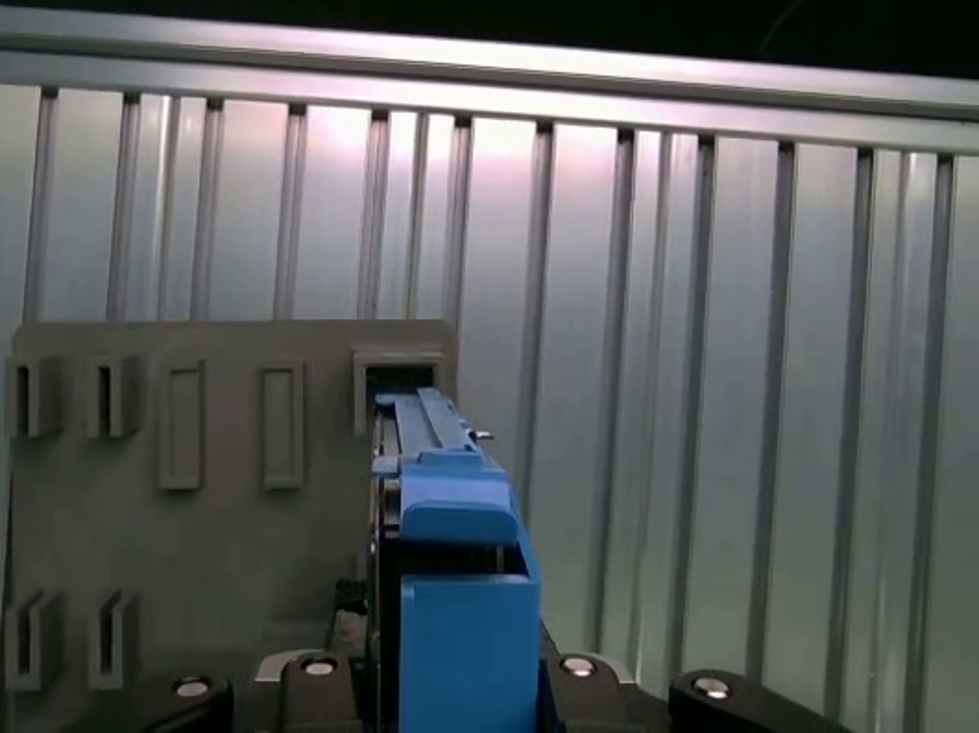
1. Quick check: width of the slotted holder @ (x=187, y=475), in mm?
About 20 millimeters.
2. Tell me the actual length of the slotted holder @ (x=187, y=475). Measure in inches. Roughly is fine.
Around 2 inches, longest side.
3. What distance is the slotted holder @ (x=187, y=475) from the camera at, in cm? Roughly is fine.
Roughly 33 centimeters from the viewpoint.
